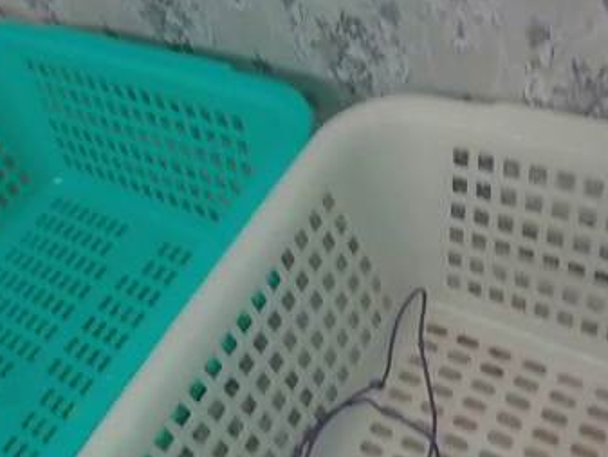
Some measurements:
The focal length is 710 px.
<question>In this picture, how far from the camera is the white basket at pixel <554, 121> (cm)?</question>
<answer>27.1</answer>
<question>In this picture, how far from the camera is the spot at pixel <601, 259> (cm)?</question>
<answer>28.3</answer>
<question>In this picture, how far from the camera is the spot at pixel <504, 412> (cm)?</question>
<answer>30.5</answer>
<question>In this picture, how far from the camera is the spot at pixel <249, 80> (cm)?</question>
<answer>32.8</answer>
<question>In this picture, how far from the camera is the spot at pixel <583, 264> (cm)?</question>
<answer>29.0</answer>
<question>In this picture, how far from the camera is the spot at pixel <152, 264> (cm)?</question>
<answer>41.0</answer>
